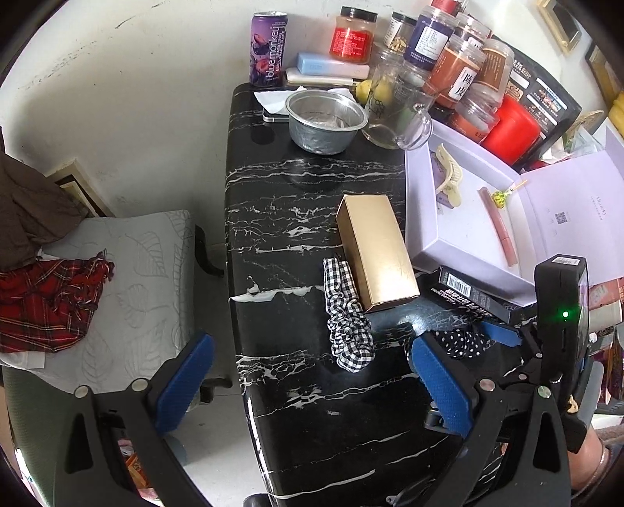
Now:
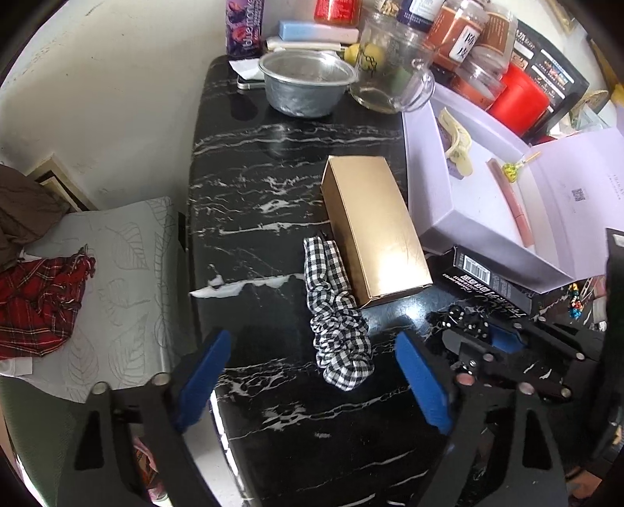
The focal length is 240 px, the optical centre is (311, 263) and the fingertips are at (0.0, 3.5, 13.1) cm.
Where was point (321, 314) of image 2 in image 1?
[336, 315]
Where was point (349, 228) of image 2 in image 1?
[358, 251]
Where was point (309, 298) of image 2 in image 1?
[327, 304]
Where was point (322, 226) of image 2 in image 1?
[336, 248]
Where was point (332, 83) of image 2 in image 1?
[347, 129]
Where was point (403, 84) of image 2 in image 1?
[407, 122]
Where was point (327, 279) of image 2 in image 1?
[341, 290]
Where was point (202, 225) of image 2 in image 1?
[241, 244]
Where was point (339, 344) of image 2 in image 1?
[349, 337]
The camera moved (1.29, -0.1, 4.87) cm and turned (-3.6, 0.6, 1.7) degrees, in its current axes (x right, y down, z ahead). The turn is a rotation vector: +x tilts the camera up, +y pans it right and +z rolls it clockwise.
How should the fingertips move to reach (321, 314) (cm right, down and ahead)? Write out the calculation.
Match in image 1: (336, 315)
Lens distortion: small
Corrected for the turn = (336, 315) rotated by (3.6, -0.6, -1.7) degrees = (334, 299)
Disparity in y = 299 - 314 = -15 px
Pixels from centre = 299 - 263 = 36 px
Depth = (focal length * move down - pixels from centre * move ahead) / disparity = (240 * (-0.1) - 36 * 4.87) / (-15) = (-24 - 175.32) / (-15) = -199.32 / (-15) = 13.3 cm
Right of the camera = (x - centre x) * depth / focal length = (321 - 311) * 13.3 / 240 = 0.6 cm
Down from the camera = (y - centre y) * depth / focal length = (314 - 263) * 13.3 / 240 = 2.8 cm
From the fingertips = (right, down, depth) - fingertips = (0.6, 2.8, 13.3) - (0.0, 3.5, 13.1) = (0.6, -0.7, 0.2) cm
Between the fingers? yes
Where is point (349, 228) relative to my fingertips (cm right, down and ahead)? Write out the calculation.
Match in image 1: (358, 251)
Lens distortion: small
Corrected for the turn = (358, 251) rotated by (3.6, -0.6, -1.7) degrees = (355, 234)
Disparity in x = 355 - 349 = 6 px, too small to triangulate
Estimated depth ~ 13.8 cm
Right of the camera = (x - centre x) * depth / focal length = (349 - 311) * 13.8 / 240 = 2.2 cm
Down from the camera = (y - centre y) * depth / focal length = (228 - 263) * 13.8 / 240 = -2.0 cm
From the fingertips = (right, down, depth) - fingertips = (2.2, -2.0, 13.8) - (0.0, 3.5, 13.1) = (2.2, -5.5, 0.7) cm
Between the fingers? no
